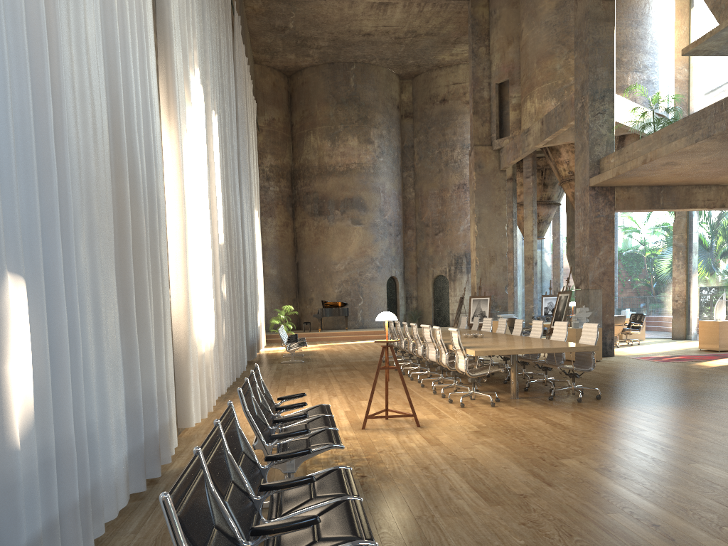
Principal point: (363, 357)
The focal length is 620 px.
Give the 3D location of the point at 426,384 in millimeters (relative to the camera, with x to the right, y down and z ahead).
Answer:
(1053, 460, 10453)

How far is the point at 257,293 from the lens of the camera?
61.2 ft

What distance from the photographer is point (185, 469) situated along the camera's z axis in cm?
213

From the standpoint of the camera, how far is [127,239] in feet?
14.1

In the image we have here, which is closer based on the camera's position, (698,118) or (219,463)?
(219,463)

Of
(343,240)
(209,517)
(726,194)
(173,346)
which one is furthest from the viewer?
(343,240)

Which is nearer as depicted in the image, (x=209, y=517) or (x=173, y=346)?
(x=209, y=517)

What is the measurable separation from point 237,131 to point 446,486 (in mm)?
12732

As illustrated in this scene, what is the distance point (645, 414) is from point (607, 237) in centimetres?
801

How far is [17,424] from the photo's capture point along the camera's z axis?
251 centimetres

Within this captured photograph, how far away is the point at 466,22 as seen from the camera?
75.1 ft

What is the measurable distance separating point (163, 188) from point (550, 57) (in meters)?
15.3

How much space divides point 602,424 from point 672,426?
0.69m

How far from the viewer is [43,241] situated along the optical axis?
9.81ft

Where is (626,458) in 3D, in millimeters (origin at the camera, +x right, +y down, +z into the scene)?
(2227, 854, 5297)

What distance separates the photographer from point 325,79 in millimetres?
26380

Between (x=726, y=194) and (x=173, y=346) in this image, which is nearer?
(x=173, y=346)

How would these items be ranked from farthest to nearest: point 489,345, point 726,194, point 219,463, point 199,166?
point 726,194 > point 489,345 > point 199,166 > point 219,463

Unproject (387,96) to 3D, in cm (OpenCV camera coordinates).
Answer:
(100, -1135, 2714)

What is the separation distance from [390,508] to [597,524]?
4.26 feet

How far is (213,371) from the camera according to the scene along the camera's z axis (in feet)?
27.2

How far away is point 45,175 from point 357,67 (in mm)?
26012

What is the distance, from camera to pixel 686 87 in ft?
60.5
